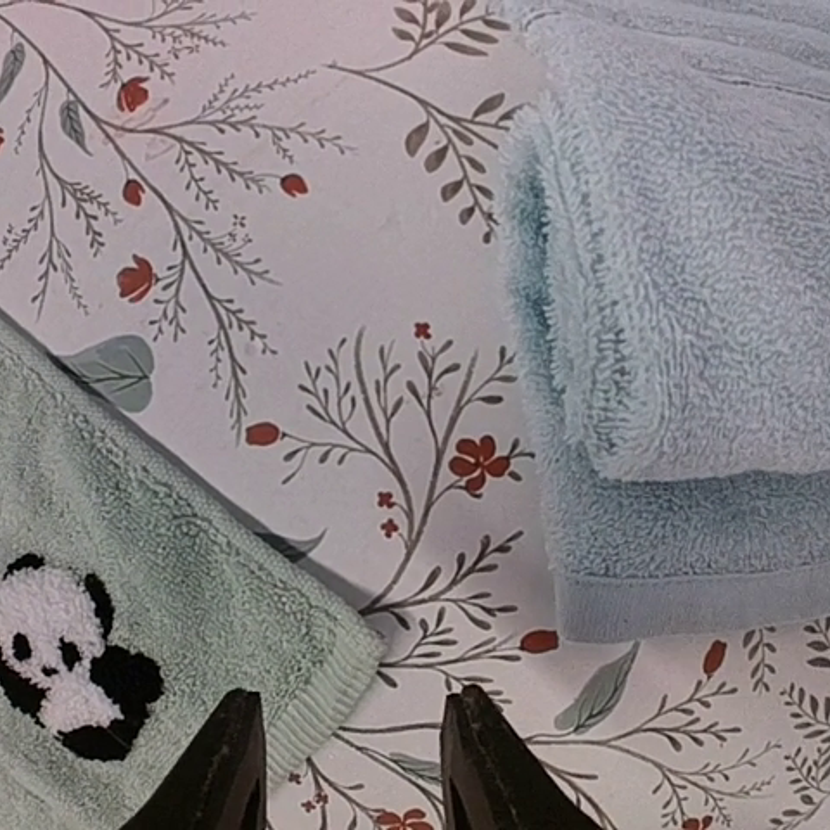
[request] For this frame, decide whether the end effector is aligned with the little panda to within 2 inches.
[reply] no
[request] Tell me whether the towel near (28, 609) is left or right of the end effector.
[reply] left
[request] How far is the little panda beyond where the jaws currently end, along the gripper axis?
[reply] 1.5 inches
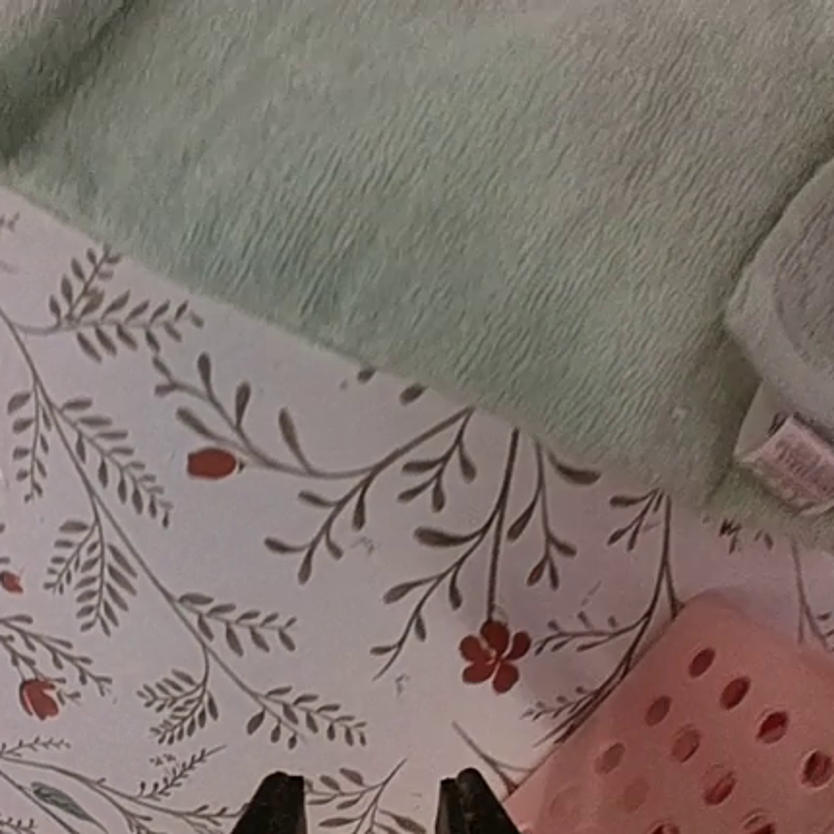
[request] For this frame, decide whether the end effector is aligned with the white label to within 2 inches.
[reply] no
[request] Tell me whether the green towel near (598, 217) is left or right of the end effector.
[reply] right
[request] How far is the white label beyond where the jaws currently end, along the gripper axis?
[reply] 1.7 inches
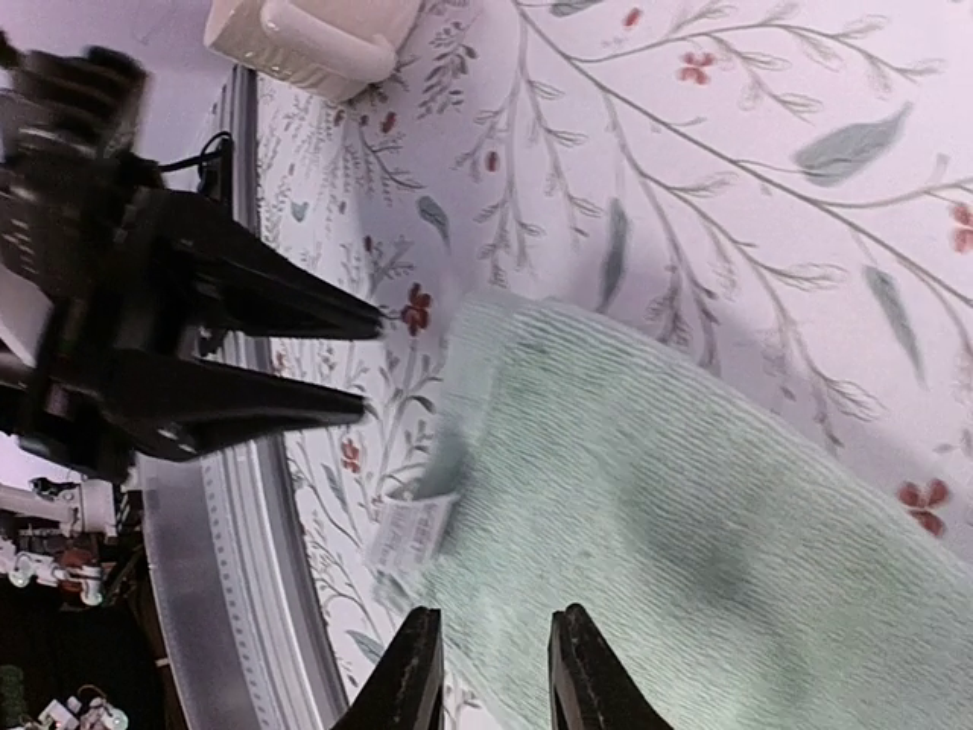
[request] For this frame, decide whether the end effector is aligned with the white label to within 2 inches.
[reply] yes
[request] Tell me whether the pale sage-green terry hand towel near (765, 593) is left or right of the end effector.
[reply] right
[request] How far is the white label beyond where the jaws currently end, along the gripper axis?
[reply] 1.9 inches
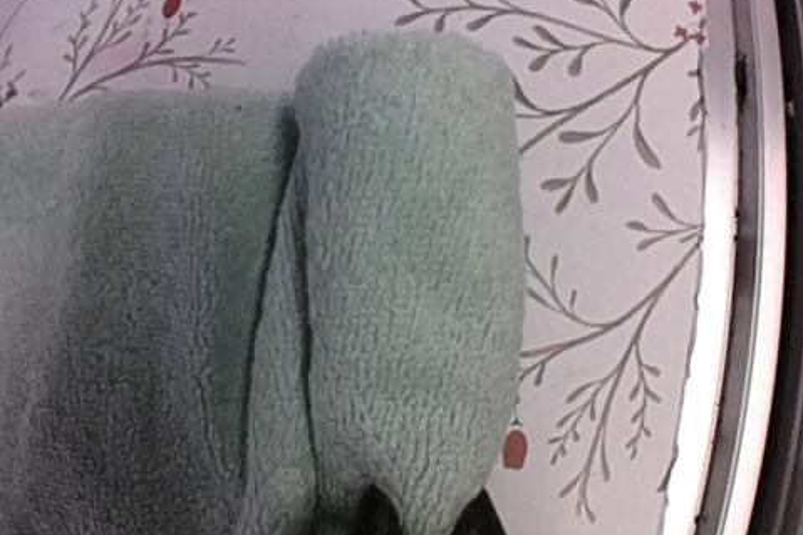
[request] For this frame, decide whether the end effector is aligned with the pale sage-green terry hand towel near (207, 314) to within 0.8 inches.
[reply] no
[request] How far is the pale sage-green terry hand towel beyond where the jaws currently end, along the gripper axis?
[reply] 0.8 inches
